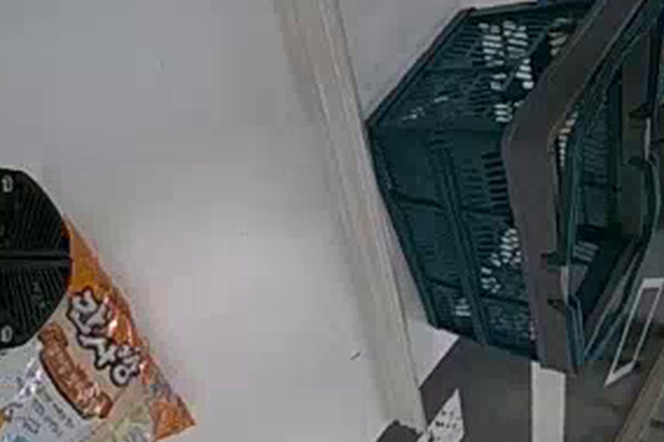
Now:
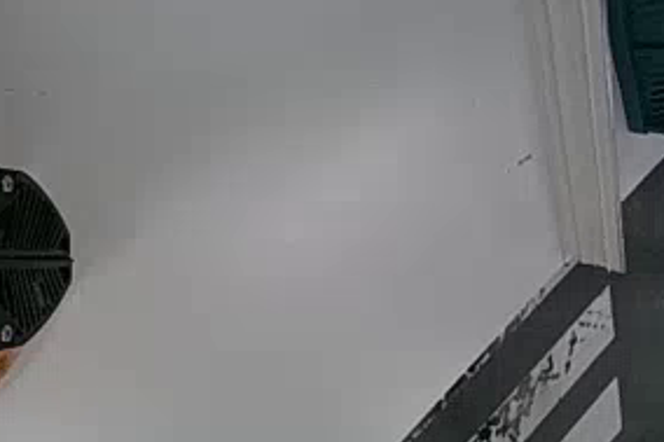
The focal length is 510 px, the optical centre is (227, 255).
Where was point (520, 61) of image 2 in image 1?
[348, 293]
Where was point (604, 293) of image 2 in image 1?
[451, 399]
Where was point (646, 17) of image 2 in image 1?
[428, 264]
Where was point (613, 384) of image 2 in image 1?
out of view
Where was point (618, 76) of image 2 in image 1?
[418, 292]
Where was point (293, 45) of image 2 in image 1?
[186, 307]
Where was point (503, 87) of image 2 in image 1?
[337, 311]
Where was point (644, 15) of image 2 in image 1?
[427, 263]
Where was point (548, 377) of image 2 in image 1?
out of view
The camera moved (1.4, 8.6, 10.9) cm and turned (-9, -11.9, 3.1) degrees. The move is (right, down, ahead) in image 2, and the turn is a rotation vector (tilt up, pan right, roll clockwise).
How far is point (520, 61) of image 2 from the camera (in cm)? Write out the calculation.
Same point in image 1: (348, 293)
Lens distortion: small
With the camera's turn undone = (348, 293) rotated by (9, 11.9, -3.1) degrees = (468, 202)
Shift in y = 202 − 61 = 141 px
Pixels from centre = 202 − 255 = -53 px
Depth = (focal length × move down − pixels from centre × move ahead) / shift = (510 × 8.6 − (-53) × 10.9) / 141 = (4386 − (-577.7)) / 141 = 4963.7 / 141 = 35.2 cm
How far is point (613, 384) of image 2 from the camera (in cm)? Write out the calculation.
Same point in image 1: out of view, so can't triangulate
Estimated depth ≈ 267.5 cm
